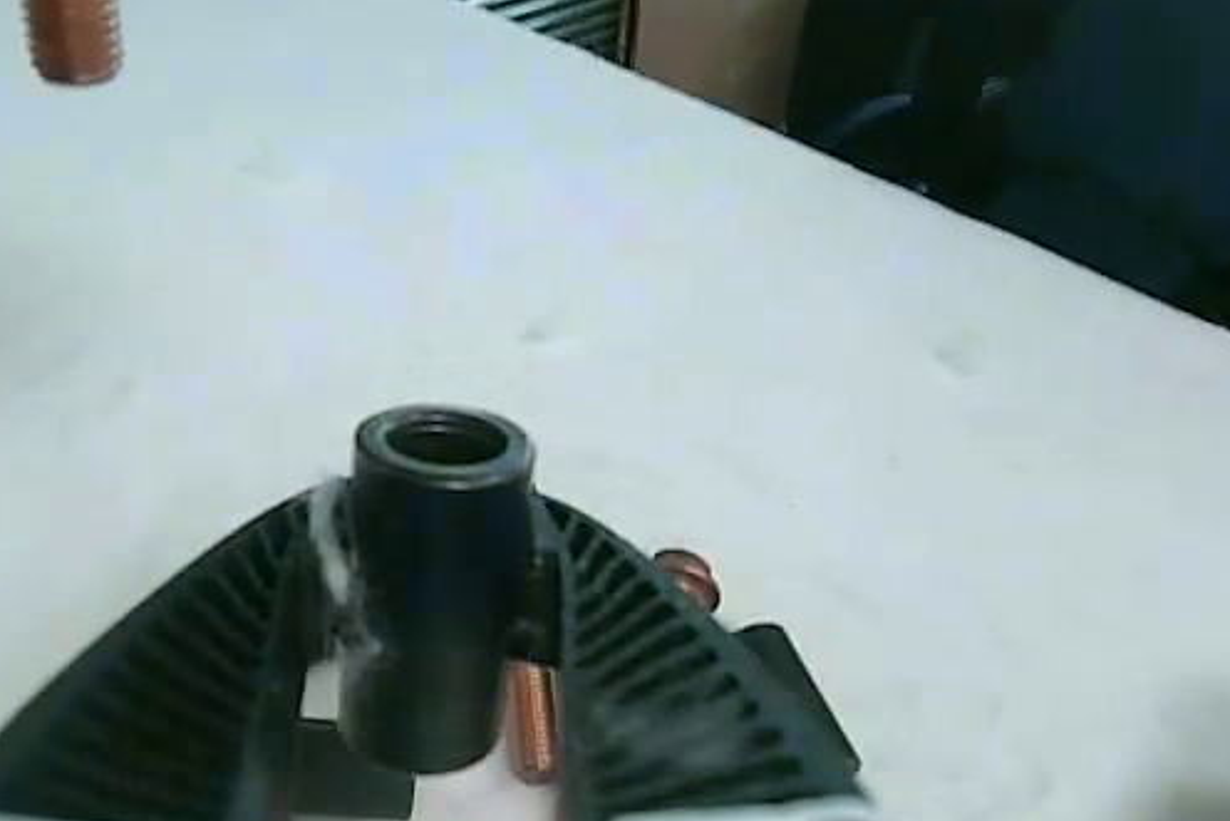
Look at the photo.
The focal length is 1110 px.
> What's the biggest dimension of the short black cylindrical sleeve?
1.6 inches.
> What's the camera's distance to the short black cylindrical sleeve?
4.6 inches.
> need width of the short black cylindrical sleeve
0.7 inches.
